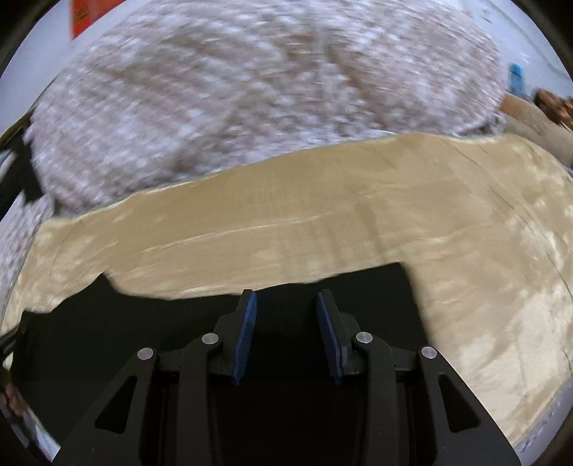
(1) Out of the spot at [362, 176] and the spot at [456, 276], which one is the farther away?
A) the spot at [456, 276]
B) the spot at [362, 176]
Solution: B
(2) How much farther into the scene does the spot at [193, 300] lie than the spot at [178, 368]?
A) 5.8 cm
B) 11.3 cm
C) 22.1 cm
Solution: B
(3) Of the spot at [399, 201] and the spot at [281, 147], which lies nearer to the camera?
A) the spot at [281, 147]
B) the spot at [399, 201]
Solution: B
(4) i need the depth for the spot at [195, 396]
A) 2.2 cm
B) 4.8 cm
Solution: B
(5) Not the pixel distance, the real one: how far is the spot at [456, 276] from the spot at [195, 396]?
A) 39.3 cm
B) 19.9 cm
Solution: B
